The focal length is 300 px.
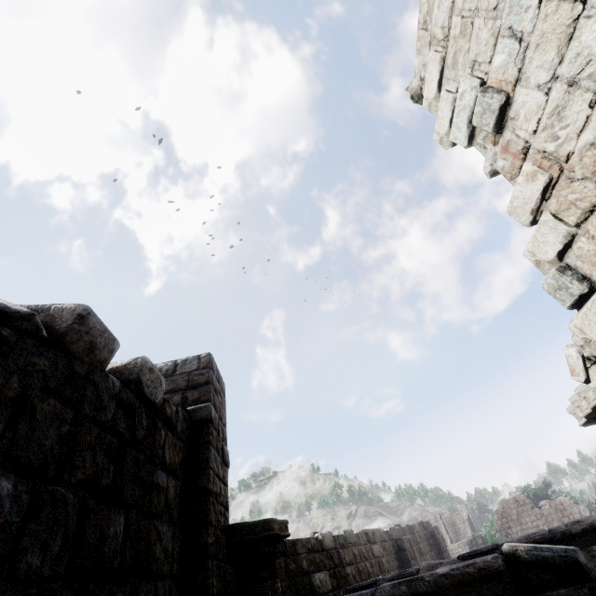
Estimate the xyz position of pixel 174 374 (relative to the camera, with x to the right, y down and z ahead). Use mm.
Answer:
(-2214, 1379, 5348)

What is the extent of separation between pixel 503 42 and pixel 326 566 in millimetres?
11300

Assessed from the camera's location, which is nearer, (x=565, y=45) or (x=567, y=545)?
(x=565, y=45)

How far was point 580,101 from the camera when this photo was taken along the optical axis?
2396 millimetres

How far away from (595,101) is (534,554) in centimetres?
361

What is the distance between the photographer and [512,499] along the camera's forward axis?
18141mm

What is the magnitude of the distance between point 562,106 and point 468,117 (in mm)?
1130

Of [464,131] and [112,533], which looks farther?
[464,131]

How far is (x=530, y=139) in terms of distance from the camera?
2922 millimetres

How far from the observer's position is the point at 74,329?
2.31 metres

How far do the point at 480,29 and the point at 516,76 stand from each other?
0.74 metres

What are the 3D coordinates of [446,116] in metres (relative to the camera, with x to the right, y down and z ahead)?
(1.96, -2.40, 3.94)

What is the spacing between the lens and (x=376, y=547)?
1079 centimetres

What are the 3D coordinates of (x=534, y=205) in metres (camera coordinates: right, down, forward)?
(2.41, -0.95, 3.04)

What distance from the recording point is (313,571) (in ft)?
25.4

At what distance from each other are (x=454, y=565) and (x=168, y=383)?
181 inches

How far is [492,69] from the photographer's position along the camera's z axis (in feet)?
10.2

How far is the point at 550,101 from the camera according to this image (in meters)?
2.62

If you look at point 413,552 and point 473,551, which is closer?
point 473,551

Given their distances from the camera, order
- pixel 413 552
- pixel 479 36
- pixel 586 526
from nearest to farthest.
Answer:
pixel 479 36, pixel 586 526, pixel 413 552

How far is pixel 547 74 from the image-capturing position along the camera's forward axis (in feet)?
8.49

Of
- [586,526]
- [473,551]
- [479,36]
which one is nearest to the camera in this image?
[479,36]

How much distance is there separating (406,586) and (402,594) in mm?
71
